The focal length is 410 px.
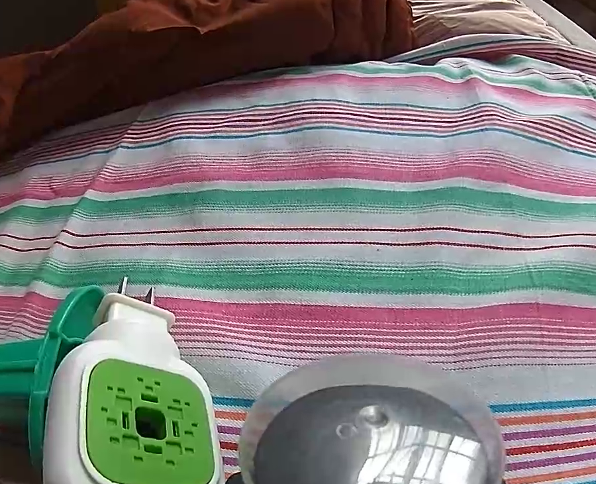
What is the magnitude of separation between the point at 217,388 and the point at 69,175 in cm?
19.4

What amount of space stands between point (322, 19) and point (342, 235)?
0.646 ft

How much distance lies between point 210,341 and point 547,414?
12.3cm

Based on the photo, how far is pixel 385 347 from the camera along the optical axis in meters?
0.133

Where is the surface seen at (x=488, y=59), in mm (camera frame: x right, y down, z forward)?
(148, -162, 292)

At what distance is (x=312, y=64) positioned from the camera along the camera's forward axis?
11.61 inches

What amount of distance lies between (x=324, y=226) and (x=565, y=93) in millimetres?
220

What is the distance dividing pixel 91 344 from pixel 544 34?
1.374 ft

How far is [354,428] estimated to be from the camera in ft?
0.222

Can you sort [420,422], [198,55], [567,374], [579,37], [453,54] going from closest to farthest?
[420,422]
[567,374]
[198,55]
[453,54]
[579,37]

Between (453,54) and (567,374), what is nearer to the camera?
(567,374)

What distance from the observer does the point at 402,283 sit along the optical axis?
0.151 meters

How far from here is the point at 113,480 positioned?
0.237 ft

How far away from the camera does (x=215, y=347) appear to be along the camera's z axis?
0.143m

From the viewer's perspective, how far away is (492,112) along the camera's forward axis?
0.725ft

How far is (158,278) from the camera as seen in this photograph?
0.558ft

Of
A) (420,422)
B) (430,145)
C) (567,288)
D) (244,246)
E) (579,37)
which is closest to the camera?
(420,422)

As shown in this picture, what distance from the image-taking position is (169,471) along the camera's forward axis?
0.082 metres

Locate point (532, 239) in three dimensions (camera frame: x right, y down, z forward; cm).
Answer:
(10.0, -0.5, 15.7)

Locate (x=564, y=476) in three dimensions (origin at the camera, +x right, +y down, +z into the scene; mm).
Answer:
(83, 71, 92)

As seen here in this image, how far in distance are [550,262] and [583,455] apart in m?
0.082

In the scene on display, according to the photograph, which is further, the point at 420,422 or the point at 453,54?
the point at 453,54

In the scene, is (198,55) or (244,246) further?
(198,55)
